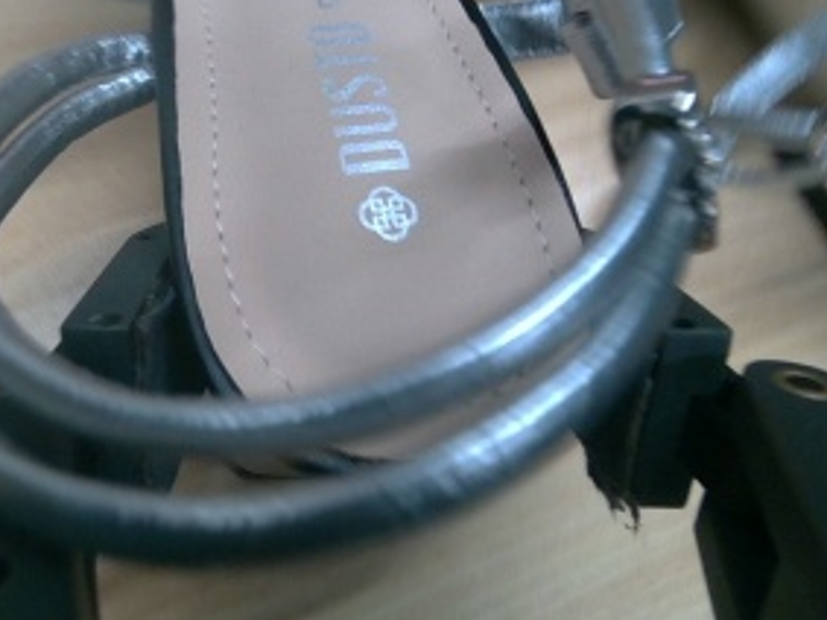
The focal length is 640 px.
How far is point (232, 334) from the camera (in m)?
0.073
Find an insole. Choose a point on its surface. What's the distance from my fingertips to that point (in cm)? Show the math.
Where the fingertips would meet: pixel (354, 250), depth ≈ 10.8 cm
Insole: pixel (375, 212), depth ≈ 7.7 cm
Forward = object depth − fingertip depth = 7.7 − 10.8 = -3.1 cm
Right of the fingertips ≈ 0.1 cm
Down from the fingertips ≈ -0.3 cm
Total distance = √(forward² + right² + down²) = √((-3.1)² + 0.1² + (-0.3)²) = 3.1 cm
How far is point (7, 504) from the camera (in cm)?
5.6
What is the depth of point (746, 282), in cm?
15.6
